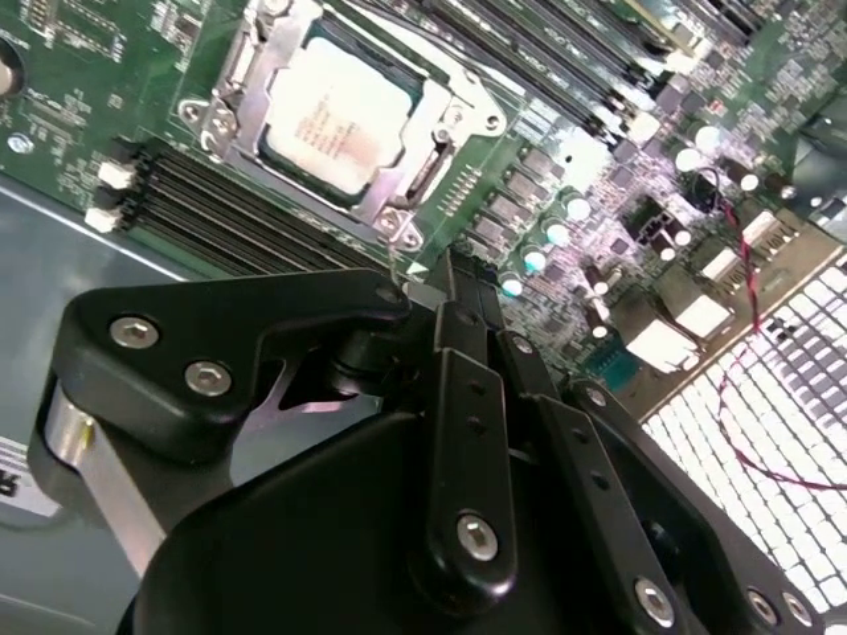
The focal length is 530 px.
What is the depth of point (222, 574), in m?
0.05
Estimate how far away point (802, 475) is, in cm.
15.2
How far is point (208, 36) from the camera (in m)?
0.18
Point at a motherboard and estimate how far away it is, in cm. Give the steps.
Position in the image: (565, 142)
Edges: (45, 194), (837, 194)
Span in the image = 837 - 45 = 792 px
Actual span: about 29.6 cm
Distance = focal length * actual span / span in the image = 530 * 29.6 / 792 = 19.8 cm
